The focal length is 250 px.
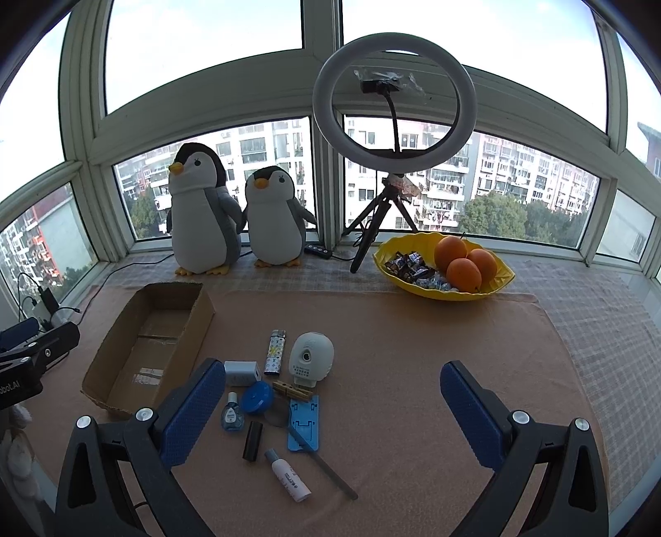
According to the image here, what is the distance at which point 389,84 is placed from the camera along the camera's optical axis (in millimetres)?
327

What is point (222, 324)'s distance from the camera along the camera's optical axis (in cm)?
41.8

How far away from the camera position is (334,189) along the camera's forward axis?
0.524 metres

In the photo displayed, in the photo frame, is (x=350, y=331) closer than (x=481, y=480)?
No

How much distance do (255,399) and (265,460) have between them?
8.0cm

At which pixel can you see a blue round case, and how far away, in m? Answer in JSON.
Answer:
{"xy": [257, 397], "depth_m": 0.288}

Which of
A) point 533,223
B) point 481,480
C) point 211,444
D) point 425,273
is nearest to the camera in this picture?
point 481,480

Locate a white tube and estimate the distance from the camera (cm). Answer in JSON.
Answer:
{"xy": [288, 475], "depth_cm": 21.6}

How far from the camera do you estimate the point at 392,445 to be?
25.7 centimetres

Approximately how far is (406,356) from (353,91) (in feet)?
1.541

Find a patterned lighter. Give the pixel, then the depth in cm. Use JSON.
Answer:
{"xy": [275, 351], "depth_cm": 36.4}

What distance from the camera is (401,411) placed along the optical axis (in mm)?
292

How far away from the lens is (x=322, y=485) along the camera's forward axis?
0.722 feet

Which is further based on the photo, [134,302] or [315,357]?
[134,302]

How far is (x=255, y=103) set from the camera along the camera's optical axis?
0.392 m

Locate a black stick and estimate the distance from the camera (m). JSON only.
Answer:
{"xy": [253, 441], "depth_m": 0.253}

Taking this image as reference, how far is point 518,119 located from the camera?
0.345 meters

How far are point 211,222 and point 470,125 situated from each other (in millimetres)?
526

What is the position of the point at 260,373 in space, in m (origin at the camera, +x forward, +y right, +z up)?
(0.334, -0.100, -0.120)

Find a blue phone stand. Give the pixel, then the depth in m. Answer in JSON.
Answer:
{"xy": [304, 424], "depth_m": 0.279}

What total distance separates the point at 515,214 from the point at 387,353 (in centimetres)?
58.8

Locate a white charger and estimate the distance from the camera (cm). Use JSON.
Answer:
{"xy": [240, 373], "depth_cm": 30.8}

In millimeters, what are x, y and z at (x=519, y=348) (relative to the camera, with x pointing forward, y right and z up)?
(347, 326, -106)
